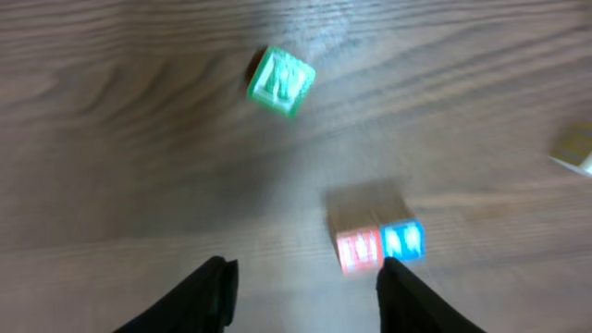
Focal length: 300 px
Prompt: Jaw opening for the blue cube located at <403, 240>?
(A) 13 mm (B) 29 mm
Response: B

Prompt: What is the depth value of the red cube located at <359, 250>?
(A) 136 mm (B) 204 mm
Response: B

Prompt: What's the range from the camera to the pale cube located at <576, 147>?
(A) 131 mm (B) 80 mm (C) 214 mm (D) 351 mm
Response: C

